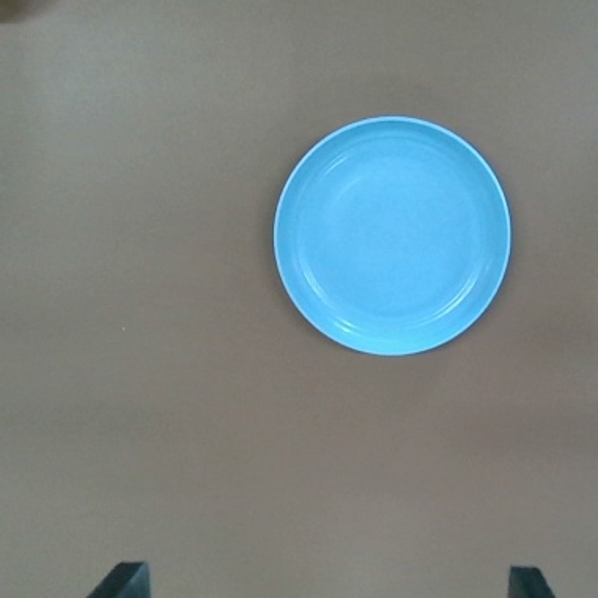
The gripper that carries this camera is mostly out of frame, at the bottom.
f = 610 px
Prompt: Measured only along the gripper's pointing direction, how far away from the fingertips is the blue plate at [391, 236]?
Response: The blue plate at [391, 236]: 384 mm.

Prompt: Quick one: is the blue plate at [391, 236] leftward of the tool tip? Return a boolean.
Response: false

Prompt: Gripper vs the blue plate at [391, 236] in the camera picture: move up or move down to point straight at it?
Response: It has to go up to point at the blue plate at [391, 236].

